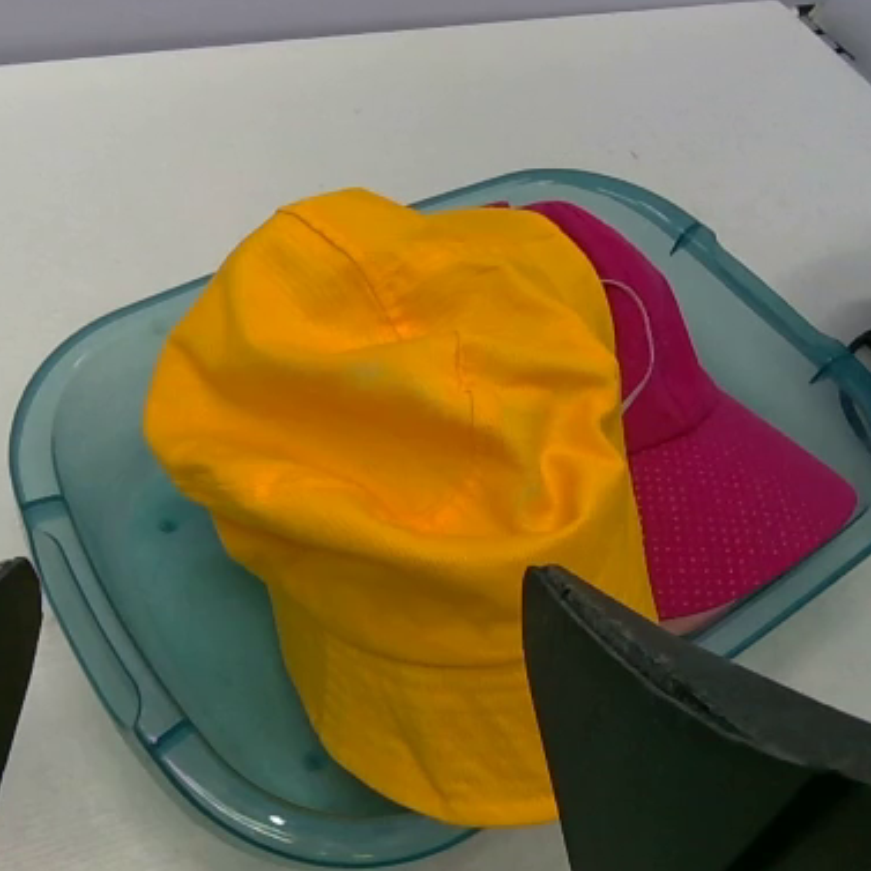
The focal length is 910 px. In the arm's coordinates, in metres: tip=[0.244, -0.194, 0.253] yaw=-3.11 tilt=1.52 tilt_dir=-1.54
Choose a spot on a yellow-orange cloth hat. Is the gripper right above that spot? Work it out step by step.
Yellow-orange cloth hat: pixel (389, 442)
Where the gripper would land: (232, 835)
Gap right in the image ≈ 0.039 m
Gap up in the image ≈ 0.107 m
Image right, in the arm's axes = (cos(yaw), sin(yaw)) = (cos(-3.11), sin(-3.11)) = (-1.000, -0.032)
Image up, in the arm's axes = (-sin(yaw), cos(yaw)) = (0.032, -1.000)
Move = gap right × image right + gap up × image up = 0.039 × (-1.000, -0.032) + 0.107 × (0.032, -1.000) = (-0.036, -0.108) m
Goal = tip + move = (0.244, -0.194) + (-0.036, -0.108) = (0.208, -0.302) m
Distance to move = √((-0.036)² + (-0.108)²) = 0.114 m
Lined up (within 0.02 m)? 0.114 ≥ 0.02, so no
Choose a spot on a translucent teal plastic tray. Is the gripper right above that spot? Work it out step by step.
Translucent teal plastic tray: pixel (35, 465)
Where the gripper would land: (232, 835)
Gap right in the image ≈ -0.082 m
Gap up in the image ≈ 0.126 m
Image right, in the arm's axes = (cos(yaw), sin(yaw)) = (cos(-3.11), sin(-3.11)) = (-1.000, -0.032)
Image up, in the arm's axes = (-sin(yaw), cos(yaw)) = (0.032, -1.000)
Move = gap right × image right + gap up × image up = -0.082 × (-1.000, -0.032) + 0.126 × (0.032, -1.000) = (0.086, -0.123) m
Goal = tip + move = (0.244, -0.194) + (0.086, -0.123) = (0.330, -0.317) m
Distance to move = √(0.086² + (-0.123)²) = 0.150 m
Lined up (within 0.02 m)? 0.150 ≥ 0.02, so no
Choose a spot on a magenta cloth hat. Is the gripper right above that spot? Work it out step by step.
Magenta cloth hat: pixel (735, 488)
Where the gripper would land: (232, 835)
Gap right in the image ≈ 0.190 m
Gap up in the image ≈ 0.137 m
Image right, in the arm's axes = (cos(yaw), sin(yaw)) = (cos(-3.11), sin(-3.11)) = (-1.000, -0.032)
Image up, in the arm's axes = (-sin(yaw), cos(yaw)) = (0.032, -1.000)
Move = gap right × image right + gap up × image up = 0.190 × (-1.000, -0.032) + 0.137 × (0.032, -1.000) = (-0.186, -0.143) m
Goal = tip + move = (0.244, -0.194) + (-0.186, -0.143) = (0.058, -0.337) m
Distance to move = √((-0.186)² + (-0.143)²) = 0.235 m
Lined up (within 0.02 m)? 0.235 ≥ 0.02, so no
